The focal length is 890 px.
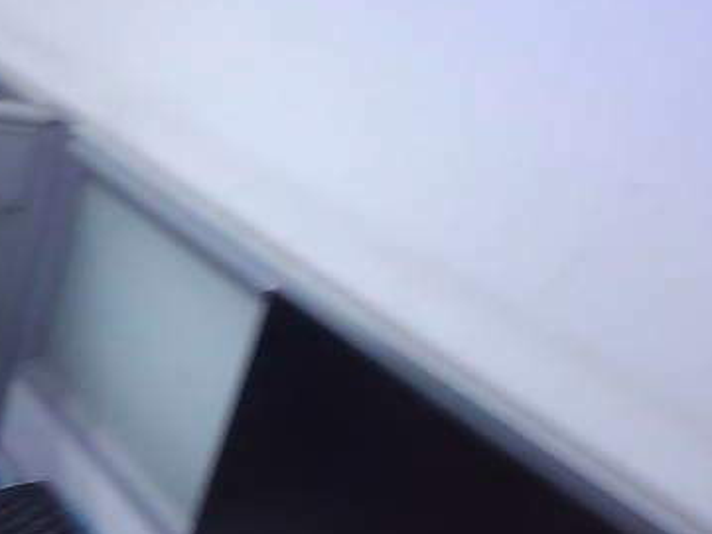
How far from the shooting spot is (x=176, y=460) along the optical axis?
2.799 feet

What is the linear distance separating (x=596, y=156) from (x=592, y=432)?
0.19m

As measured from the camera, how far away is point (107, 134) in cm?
95.5

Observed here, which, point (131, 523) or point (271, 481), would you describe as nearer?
point (271, 481)

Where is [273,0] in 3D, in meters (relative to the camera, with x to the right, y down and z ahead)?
(-0.076, -0.245, 0.819)

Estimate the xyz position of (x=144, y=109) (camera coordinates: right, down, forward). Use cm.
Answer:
(-22.4, -16.8, 93.9)

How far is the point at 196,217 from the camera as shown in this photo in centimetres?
82.0

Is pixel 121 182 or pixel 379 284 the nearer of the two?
pixel 379 284

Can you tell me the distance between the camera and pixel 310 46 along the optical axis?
78.8cm

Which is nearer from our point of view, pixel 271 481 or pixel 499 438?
pixel 499 438

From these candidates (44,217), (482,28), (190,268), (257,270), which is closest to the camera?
(482,28)

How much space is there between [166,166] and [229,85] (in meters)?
0.12

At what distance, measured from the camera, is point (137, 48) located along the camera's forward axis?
0.95 metres

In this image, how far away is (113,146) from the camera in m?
0.92

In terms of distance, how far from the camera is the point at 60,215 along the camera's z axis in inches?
38.54

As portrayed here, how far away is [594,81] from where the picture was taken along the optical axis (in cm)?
62.3

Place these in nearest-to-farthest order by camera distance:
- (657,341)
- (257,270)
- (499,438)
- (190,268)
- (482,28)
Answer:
(499,438) → (657,341) → (482,28) → (257,270) → (190,268)

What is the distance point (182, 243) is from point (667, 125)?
45.9 centimetres

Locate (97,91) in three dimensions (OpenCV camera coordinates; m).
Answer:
(-0.292, -0.199, 0.996)

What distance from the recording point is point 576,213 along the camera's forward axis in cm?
63.0

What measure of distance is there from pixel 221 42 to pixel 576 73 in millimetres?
374

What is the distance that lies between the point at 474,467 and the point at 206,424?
379 mm

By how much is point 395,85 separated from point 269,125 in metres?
0.15
